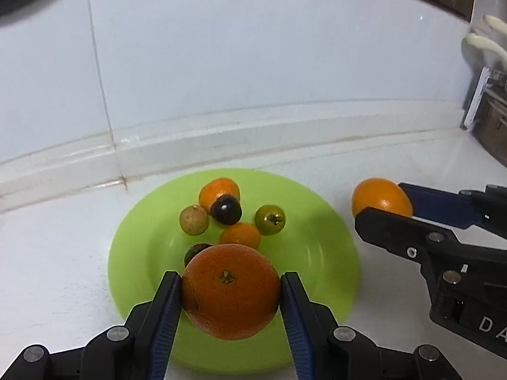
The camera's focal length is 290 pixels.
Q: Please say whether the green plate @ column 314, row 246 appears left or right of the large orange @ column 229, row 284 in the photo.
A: Right.
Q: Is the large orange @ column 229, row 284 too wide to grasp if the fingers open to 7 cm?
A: No.
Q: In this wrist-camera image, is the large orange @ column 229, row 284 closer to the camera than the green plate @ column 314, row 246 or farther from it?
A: Closer.
